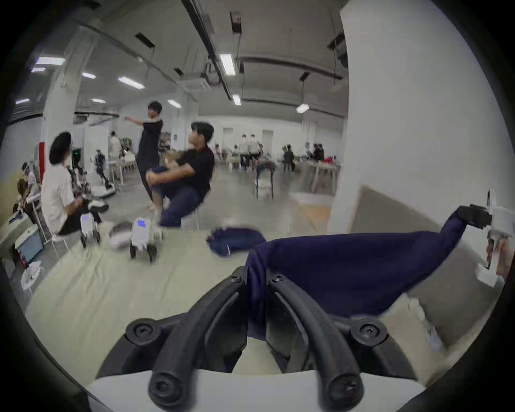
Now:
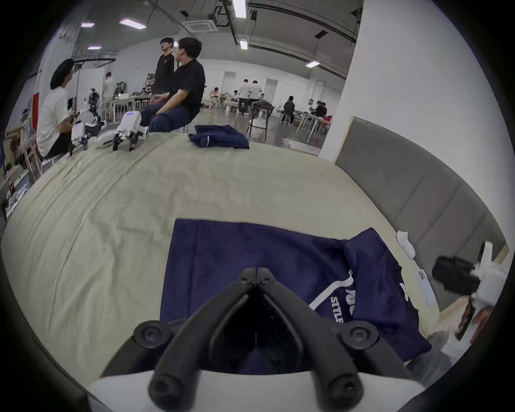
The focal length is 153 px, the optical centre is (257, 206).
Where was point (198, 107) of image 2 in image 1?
[207, 187]
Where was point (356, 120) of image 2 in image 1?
[366, 191]
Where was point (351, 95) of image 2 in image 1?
[354, 153]
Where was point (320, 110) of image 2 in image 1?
[318, 153]
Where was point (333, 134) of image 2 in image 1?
[341, 197]
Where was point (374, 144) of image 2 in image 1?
[387, 218]
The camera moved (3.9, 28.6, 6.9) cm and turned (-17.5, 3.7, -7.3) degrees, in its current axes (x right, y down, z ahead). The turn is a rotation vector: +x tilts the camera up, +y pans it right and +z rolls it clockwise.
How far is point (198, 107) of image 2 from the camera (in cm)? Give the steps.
Match in image 1: (207, 187)
Lens distortion: too large to triangulate
Estimated depth ≈ 117.1 cm
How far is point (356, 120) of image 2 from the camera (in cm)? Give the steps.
Match in image 1: (366, 191)
Lens distortion: too large to triangulate
Estimated depth ≈ 75.9 cm
